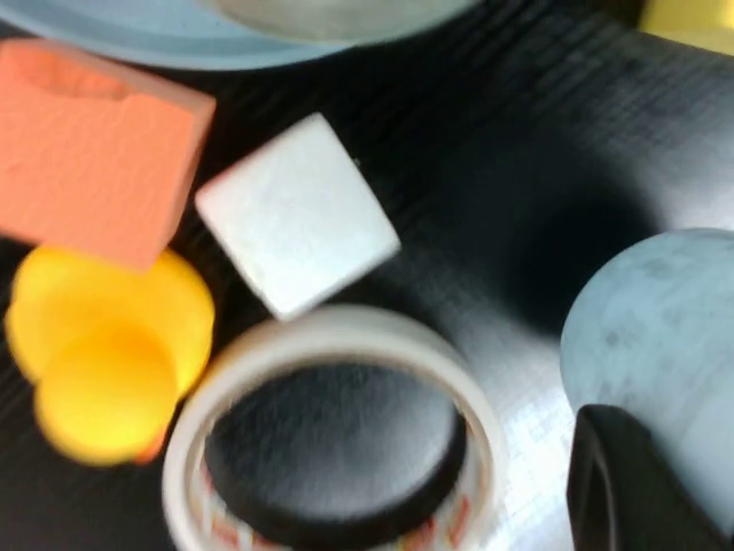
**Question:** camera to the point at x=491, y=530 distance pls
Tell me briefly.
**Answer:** 200 millimeters from the camera.

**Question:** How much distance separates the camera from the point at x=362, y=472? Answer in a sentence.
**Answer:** That's 210 millimeters.

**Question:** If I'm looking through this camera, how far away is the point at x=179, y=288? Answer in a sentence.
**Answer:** Its depth is about 169 millimeters.

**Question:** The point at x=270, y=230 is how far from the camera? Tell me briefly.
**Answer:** Estimated at 160 millimeters.

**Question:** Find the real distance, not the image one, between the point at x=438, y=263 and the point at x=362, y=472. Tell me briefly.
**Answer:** Approximately 68 millimeters.

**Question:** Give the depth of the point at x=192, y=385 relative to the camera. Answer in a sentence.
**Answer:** It's about 182 millimeters away.

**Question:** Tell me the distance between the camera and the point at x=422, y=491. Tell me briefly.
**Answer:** Around 214 millimeters.

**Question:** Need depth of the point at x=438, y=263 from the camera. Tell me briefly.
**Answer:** About 196 millimeters.

